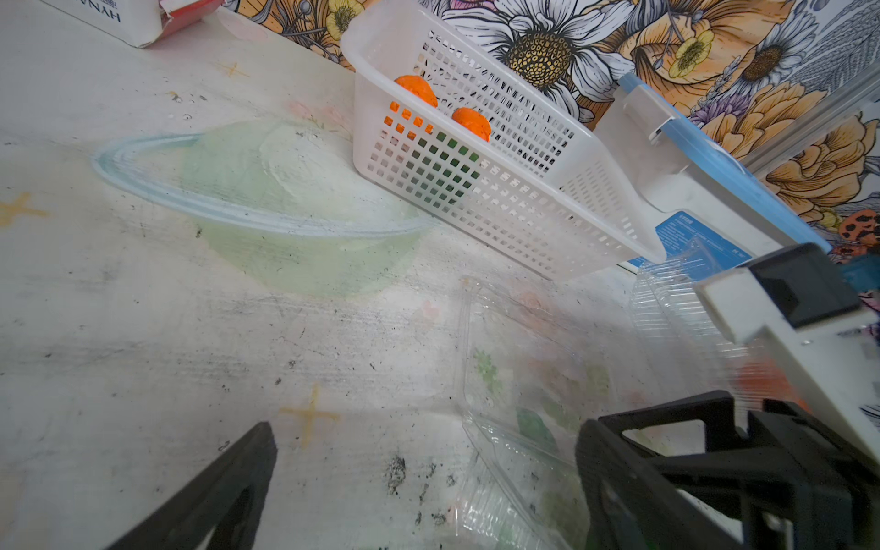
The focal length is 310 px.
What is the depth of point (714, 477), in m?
0.143
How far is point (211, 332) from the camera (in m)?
0.172
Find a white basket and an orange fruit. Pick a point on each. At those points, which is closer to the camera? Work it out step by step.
White basket: at (536, 189), depth ~ 25.4 cm
Orange fruit: at (469, 113), depth ~ 37.7 cm
Compare the depths: 25.4 < 37.7
Closer: white basket
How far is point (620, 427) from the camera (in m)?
0.215
